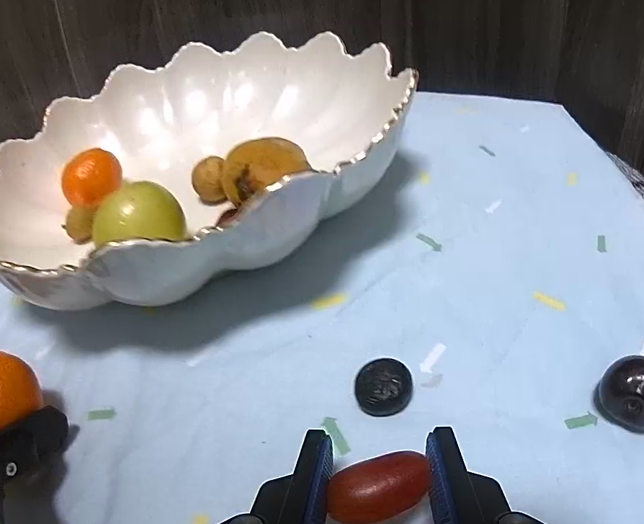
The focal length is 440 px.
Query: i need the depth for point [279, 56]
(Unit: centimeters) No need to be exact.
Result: About 33 centimeters.
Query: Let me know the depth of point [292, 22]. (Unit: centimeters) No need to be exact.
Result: Looks like 51 centimeters.
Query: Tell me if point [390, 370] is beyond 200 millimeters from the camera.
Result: No.
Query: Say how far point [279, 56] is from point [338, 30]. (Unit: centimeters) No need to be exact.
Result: Somewhere around 25 centimeters.
